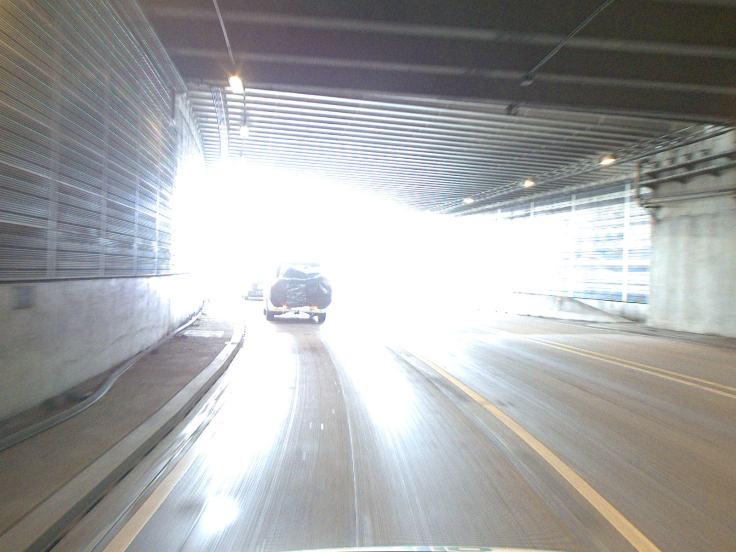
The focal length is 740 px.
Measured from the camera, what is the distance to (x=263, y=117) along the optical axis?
19.7 metres

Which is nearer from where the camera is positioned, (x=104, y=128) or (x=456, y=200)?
(x=104, y=128)

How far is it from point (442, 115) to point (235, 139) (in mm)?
7898

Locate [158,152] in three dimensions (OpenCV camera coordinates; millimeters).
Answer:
(-3846, -2167, 13785)

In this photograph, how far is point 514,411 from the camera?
8242 mm

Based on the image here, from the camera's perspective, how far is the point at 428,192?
35.0 m

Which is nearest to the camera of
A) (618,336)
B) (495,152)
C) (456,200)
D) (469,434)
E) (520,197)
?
(469,434)

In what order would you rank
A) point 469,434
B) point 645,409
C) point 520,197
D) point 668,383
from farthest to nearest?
point 520,197 > point 668,383 > point 645,409 > point 469,434

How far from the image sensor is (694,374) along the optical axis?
1116cm

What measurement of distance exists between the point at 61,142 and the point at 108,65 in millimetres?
2202

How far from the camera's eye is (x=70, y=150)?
27.8 ft

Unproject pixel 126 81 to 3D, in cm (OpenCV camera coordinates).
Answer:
(-352, -270, 1095)

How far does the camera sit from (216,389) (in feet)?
32.4

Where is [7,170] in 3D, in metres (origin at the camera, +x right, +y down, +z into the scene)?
(-3.24, -0.90, 6.80)

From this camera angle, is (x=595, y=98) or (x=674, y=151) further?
(x=674, y=151)

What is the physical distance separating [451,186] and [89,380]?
966 inches

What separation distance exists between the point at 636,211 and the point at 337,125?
11388 millimetres

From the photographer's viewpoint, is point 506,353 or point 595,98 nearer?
point 506,353

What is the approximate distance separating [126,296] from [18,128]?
4.64m

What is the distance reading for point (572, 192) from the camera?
1174 inches

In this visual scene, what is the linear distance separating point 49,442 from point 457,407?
14.1 ft

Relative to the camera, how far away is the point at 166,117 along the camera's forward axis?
47.5 feet

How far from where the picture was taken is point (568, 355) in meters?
13.8
